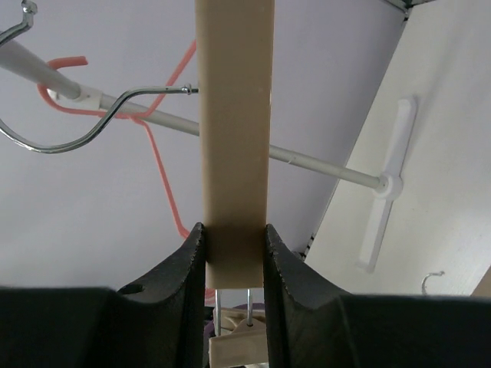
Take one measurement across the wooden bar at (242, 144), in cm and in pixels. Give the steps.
Actual size: about 2.8 cm
Edge pixels: (201, 144), (268, 144)
Size in the image = 268 - 201 = 67 px
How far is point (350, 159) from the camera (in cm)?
76.9
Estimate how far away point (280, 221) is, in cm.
86.9
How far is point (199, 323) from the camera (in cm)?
9.0
